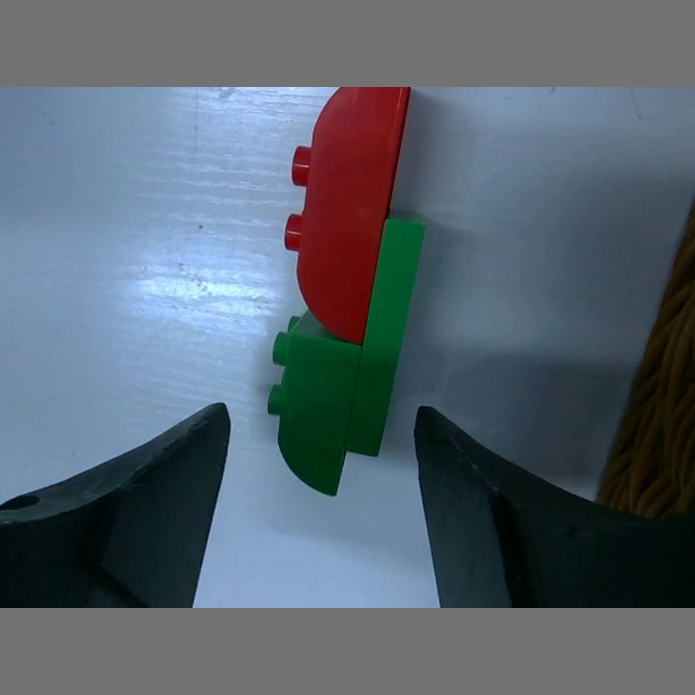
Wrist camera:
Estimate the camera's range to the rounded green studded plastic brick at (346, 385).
Roughly 123 millimetres.
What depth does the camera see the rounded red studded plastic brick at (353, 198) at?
The rounded red studded plastic brick at (353, 198) sits about 110 millimetres away.
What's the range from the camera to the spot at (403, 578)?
The depth is 179 millimetres.
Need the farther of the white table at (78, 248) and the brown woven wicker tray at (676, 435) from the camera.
It's the white table.
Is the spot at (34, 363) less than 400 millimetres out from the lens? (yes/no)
yes
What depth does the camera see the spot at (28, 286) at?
158 millimetres or so.
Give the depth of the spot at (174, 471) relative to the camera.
103 millimetres.
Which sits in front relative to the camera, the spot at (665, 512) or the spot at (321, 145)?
Closer: the spot at (321, 145)
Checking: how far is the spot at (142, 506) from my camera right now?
The depth is 87 millimetres.
